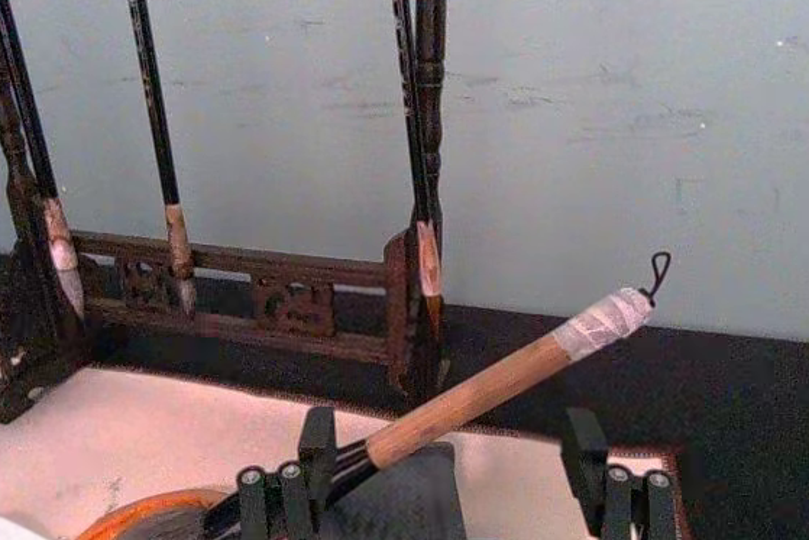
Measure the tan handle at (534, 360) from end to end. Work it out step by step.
Real span ≈ 11.6 cm
Edge pixels: (368, 452), (648, 299)
Span in the image = √((648 - 368)² + (452 - 299)²) = 319 px
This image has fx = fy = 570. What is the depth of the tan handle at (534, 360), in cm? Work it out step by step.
Distance from the camera = focal length × real span / span in the image = 570 × 11.6 / 319 = 20.7 cm
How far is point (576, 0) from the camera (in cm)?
37.0
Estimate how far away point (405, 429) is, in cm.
21.3
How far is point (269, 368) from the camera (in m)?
0.380
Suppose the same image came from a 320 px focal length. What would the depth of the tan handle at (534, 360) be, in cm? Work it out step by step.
Distance from the camera = focal length × real span / span in the image = 320 × 11.6 / 319 = 11.6 cm
